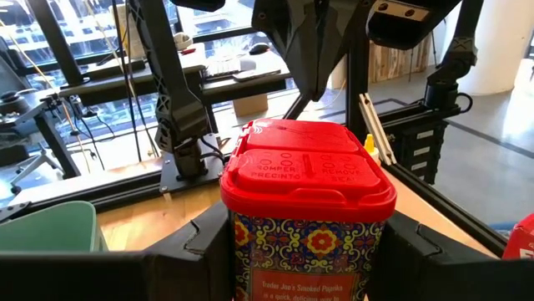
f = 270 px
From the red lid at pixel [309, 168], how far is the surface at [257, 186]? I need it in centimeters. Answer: approx 1.6 centimeters
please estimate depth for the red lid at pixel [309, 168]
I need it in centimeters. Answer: 7.5 centimeters.
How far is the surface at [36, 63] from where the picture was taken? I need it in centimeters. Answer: Approximately 262.6 centimeters.
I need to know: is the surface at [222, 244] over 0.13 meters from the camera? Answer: no
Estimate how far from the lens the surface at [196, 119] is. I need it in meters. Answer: Close to 0.491 meters.
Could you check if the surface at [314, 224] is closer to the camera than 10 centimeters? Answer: yes
